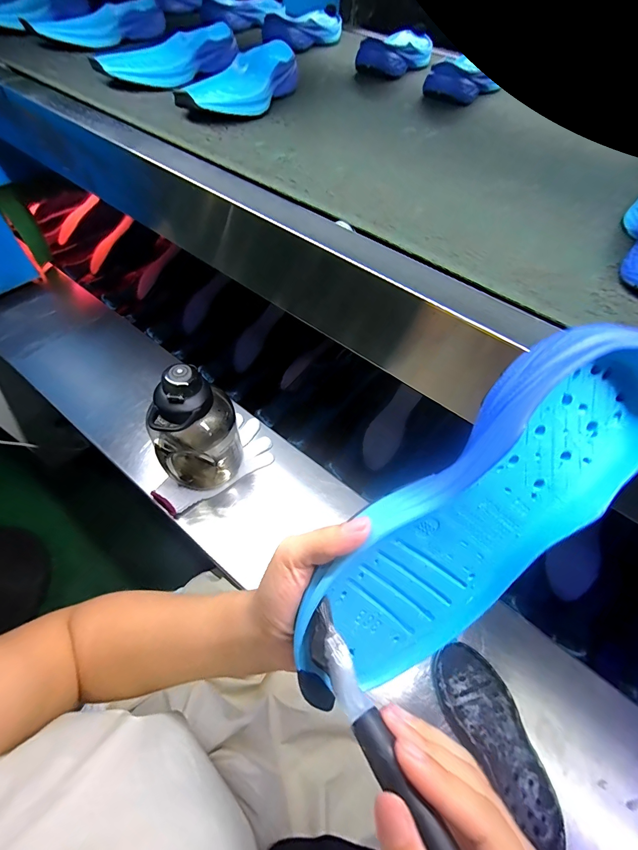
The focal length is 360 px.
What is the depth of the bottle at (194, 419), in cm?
54.5
